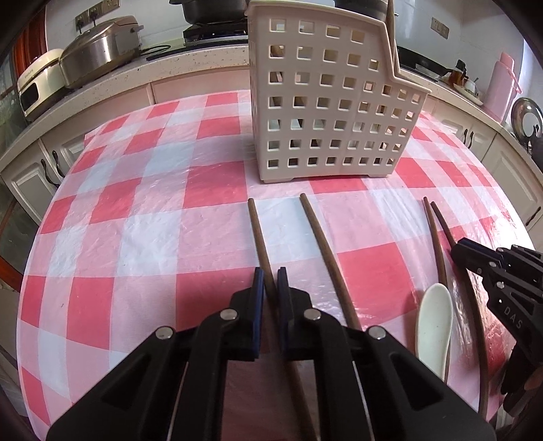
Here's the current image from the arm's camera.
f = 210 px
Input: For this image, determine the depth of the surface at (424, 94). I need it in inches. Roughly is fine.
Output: around 5 inches
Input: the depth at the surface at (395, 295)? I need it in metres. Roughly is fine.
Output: around 0.12 metres
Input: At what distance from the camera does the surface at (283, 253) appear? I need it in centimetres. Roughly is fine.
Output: around 14 centimetres
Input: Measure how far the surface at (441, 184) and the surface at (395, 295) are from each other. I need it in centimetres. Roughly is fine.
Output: around 19 centimetres
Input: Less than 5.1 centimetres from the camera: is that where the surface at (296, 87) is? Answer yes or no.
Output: no
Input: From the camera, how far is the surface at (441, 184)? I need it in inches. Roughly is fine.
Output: around 8 inches
